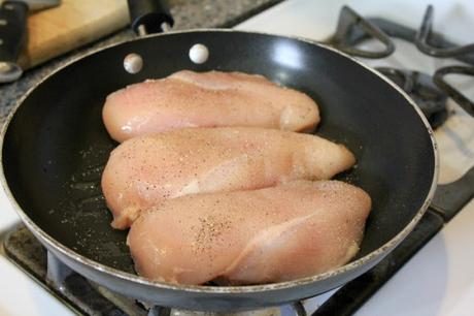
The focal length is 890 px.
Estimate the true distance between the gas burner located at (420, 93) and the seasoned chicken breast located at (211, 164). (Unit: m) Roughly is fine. ~0.21 m
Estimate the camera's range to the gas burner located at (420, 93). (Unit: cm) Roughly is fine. 72 cm from the camera.
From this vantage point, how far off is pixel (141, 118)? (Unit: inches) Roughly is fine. Roughly 25 in from the viewpoint.
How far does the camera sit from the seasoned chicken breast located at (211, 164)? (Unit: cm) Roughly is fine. 60 cm.
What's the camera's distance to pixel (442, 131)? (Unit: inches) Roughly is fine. Maybe 28 in.
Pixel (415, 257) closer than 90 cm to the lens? Yes.
